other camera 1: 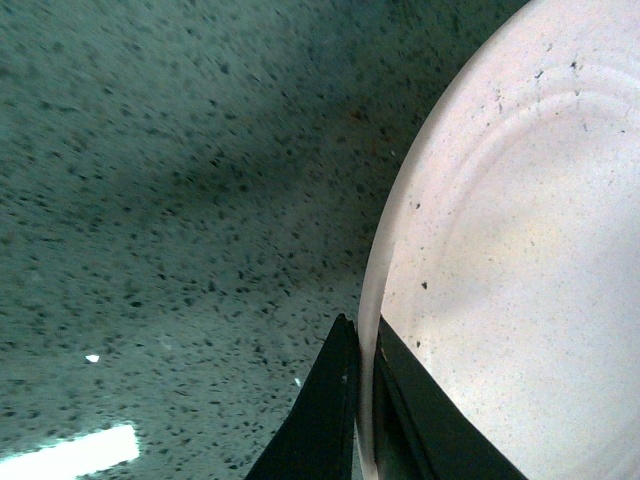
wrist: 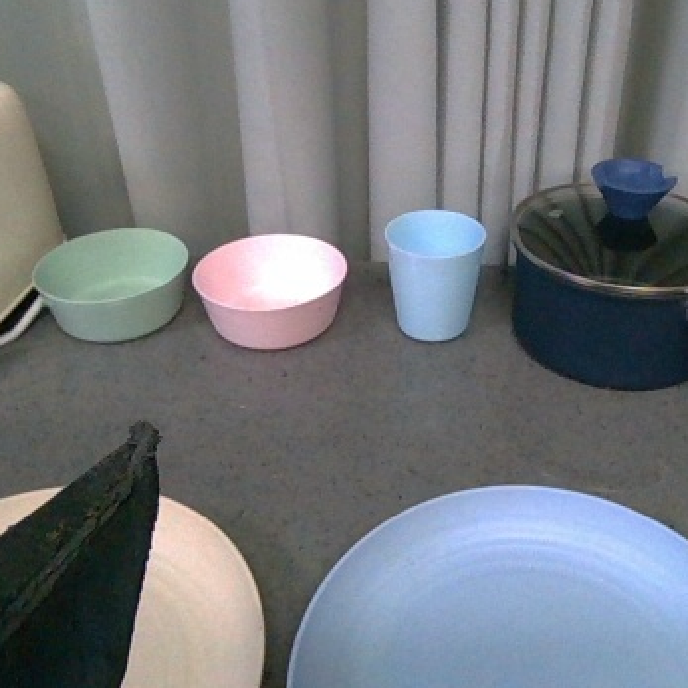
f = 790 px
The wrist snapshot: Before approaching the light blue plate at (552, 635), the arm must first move 2.3in right and 10.7in down.
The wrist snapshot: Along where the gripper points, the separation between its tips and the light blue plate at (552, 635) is 6.8in.
